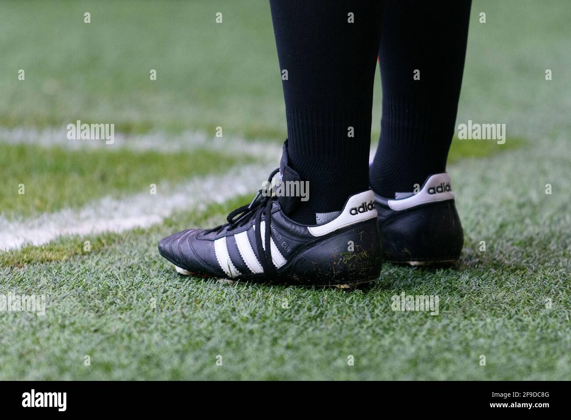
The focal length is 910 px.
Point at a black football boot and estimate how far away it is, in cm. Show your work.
Pixel: (287, 241)
Endpoints: (159, 248), (378, 237)
Span in the image = sqrt((378 - 159)^2 + (248 - 237)^2) = 219 px
Actual span: about 27.2 cm
Depth = focal length * actual span / span in the image = 910 * 27.2 / 219 = 113.0 cm
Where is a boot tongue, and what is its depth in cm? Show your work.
Pixel: (287, 184)
Endpoints: (285, 140), (290, 213)
Span in the image = sqrt((290 - 285)^2 + (213 - 140)^2) = 73 px
Actual span: about 9.0 cm
Depth = focal length * actual span / span in the image = 910 * 9.0 / 73 = 112.2 cm
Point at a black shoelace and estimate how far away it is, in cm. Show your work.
Pixel: (256, 212)
Endpoints: (264, 273), (272, 172)
Span in the image = sqrt((272 - 264)^2 + (273 - 172)^2) = 101 px
Actual span: about 12.9 cm
Depth = focal length * actual span / span in the image = 910 * 12.9 / 101 = 116.2 cm
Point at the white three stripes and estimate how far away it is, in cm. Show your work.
Pixel: (245, 254)
Endpoints: (214, 252), (287, 260)
Span in the image = sqrt((287 - 214)^2 + (260 - 252)^2) = 73 px
Actual span: about 9.2 cm
Depth = focal length * actual span / span in the image = 910 * 9.2 / 73 = 114.7 cm
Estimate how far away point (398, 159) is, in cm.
126.6
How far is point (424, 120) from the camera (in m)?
1.243
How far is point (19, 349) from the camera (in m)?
0.969
